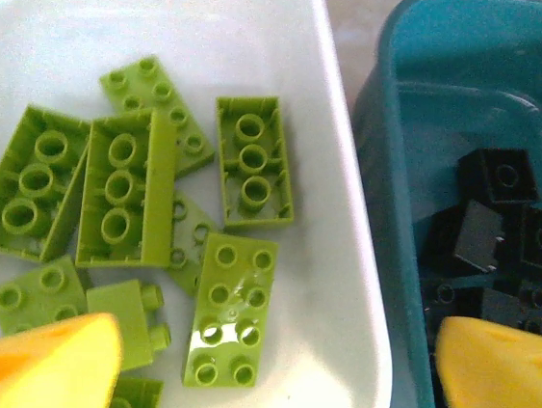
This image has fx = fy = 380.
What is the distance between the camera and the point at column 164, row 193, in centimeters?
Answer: Looks like 16.3 cm.
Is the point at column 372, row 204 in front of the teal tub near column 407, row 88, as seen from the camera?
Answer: Yes.
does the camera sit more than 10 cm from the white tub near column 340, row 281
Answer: Yes.
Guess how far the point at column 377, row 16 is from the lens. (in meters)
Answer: Roughly 0.248 m.
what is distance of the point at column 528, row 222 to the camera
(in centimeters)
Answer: 19.7 cm or so.
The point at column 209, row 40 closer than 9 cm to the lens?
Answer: No.
